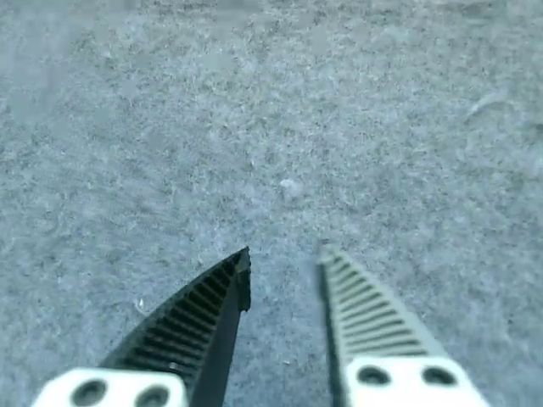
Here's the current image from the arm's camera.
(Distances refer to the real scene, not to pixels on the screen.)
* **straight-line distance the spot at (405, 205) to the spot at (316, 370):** 2.9 inches.
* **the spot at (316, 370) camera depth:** 5.7 inches.
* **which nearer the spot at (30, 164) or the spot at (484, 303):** The spot at (484, 303).
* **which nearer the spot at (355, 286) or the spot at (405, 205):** The spot at (355, 286).
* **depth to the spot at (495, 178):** 5.8 inches.
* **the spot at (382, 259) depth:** 5.9 inches.
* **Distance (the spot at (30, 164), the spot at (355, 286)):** 7.0 inches.
